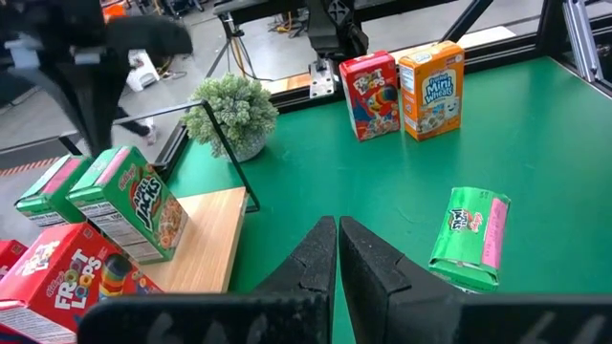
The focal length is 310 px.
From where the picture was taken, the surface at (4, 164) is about 2958 millimetres away.
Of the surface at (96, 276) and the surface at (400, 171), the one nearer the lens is the surface at (96, 276).
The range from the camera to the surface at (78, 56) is 242 millimetres.
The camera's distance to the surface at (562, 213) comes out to 326 millimetres.
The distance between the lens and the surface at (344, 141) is 516 millimetres.
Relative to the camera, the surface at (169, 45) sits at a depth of 239 millimetres.
